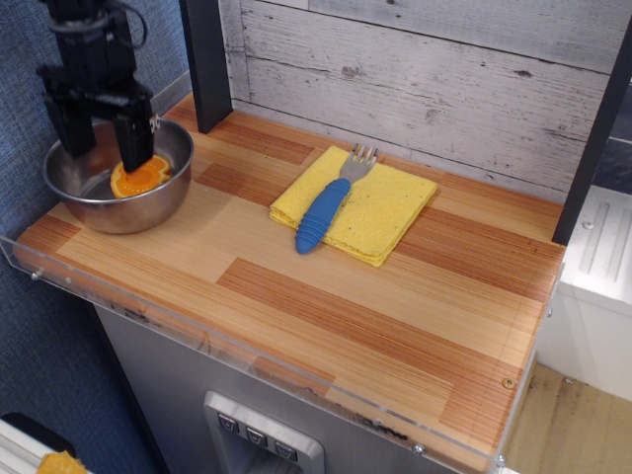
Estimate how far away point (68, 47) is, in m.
0.408
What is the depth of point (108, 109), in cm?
43.8
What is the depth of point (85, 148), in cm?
48.2
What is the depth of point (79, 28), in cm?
39.1
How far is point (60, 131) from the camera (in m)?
0.460
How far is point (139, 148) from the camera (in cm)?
45.6
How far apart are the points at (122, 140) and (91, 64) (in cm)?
5.6
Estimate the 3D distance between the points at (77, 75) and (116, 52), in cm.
3.1
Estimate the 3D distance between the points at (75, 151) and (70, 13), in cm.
11.7
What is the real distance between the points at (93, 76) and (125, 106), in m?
0.028
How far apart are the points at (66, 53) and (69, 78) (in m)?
0.019
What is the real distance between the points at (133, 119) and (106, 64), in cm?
4.2
